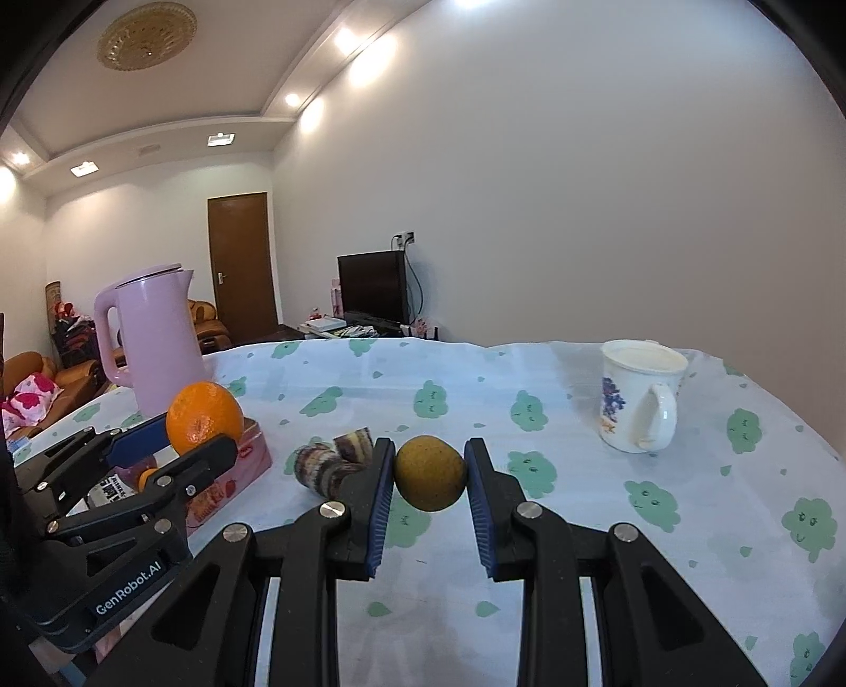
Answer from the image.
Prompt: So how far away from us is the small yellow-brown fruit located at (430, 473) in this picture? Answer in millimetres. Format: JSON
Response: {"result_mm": 103}

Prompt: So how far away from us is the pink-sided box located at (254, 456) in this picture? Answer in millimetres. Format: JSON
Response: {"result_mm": 268}

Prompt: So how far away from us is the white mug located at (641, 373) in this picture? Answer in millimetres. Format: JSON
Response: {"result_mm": 245}

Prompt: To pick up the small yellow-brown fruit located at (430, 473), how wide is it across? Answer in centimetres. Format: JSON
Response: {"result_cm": 2.6}

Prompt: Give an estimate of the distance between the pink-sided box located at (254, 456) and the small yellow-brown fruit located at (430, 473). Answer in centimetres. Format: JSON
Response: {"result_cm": 23.9}

